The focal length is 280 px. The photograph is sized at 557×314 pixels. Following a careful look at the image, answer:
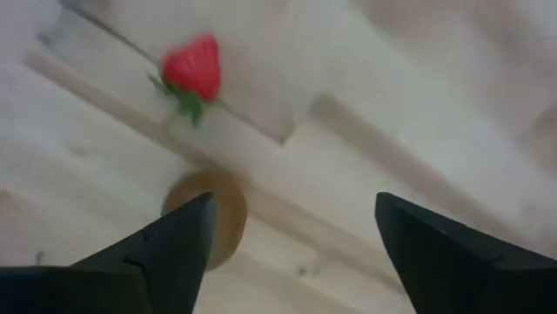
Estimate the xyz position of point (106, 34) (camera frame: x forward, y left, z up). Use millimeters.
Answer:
(158, 96, 69)

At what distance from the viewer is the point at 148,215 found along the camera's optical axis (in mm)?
202

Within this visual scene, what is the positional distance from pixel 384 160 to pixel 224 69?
0.119m

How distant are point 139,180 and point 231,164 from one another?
0.064m

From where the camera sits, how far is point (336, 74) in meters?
0.170

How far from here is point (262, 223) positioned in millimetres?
207

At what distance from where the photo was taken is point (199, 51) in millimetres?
147

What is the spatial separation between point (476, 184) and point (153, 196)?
0.228 metres

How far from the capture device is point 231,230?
0.542 ft

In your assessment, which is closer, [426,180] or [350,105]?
[350,105]

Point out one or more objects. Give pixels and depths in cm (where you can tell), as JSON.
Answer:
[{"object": "brown kiwi", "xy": [230, 215]}, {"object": "strawberry", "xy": [194, 68], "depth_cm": 14.4}]

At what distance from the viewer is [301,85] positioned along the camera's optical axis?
0.172m

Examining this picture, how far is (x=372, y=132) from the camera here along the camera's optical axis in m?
0.184

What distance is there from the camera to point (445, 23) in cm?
16.1

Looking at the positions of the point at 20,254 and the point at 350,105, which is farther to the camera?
the point at 20,254

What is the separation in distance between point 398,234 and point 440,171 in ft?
0.422

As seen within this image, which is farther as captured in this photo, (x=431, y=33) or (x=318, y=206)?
(x=318, y=206)

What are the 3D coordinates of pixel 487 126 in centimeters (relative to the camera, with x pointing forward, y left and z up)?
(18.5, -13.9, 2.0)
